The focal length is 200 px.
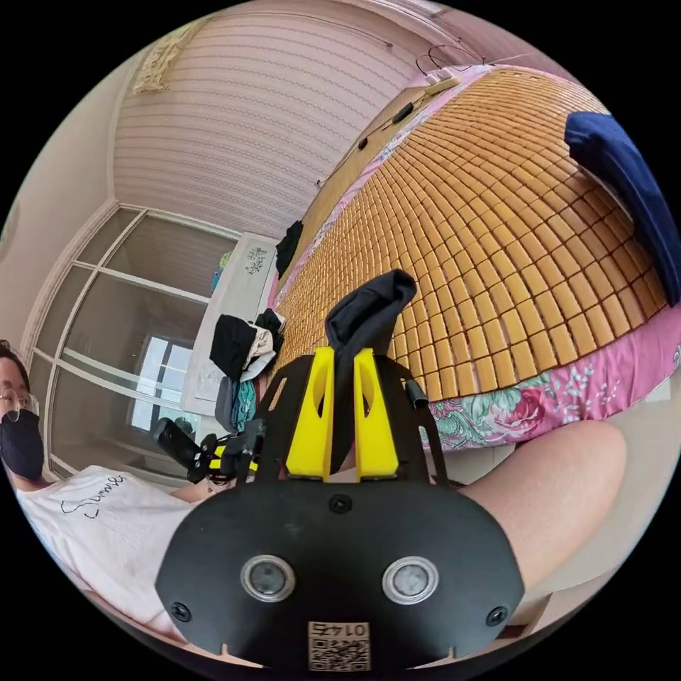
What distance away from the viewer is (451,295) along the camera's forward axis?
239 millimetres

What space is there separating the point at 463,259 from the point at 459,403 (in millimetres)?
188

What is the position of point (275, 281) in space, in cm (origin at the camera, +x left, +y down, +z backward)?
(59.1, -59.8, -165.9)

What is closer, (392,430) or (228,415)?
(392,430)

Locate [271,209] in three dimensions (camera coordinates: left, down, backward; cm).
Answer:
(67.3, -132.0, -156.2)

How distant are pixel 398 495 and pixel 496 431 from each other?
0.20 meters

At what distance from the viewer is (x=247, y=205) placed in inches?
58.40

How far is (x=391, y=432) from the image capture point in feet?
0.23

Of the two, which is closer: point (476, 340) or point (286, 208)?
point (476, 340)

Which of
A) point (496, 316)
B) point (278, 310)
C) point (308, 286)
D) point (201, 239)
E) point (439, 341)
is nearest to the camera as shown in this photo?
point (496, 316)

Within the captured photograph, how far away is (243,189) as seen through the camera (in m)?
1.33

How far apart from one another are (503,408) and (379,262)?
1.167 feet

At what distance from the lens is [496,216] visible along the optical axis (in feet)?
0.60

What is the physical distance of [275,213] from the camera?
1.61 metres

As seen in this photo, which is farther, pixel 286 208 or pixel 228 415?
pixel 286 208

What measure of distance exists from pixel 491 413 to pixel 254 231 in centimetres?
231.8

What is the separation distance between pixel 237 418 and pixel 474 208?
1098 mm

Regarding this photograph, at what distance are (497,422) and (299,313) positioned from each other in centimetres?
75.5

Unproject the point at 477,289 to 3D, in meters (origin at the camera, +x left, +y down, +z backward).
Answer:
(-0.166, -0.073, -0.207)

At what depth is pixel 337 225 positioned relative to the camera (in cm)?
71.8

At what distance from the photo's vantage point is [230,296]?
147.2cm

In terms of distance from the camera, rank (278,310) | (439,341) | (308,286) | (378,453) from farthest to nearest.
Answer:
(278,310), (308,286), (439,341), (378,453)

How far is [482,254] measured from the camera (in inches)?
7.97
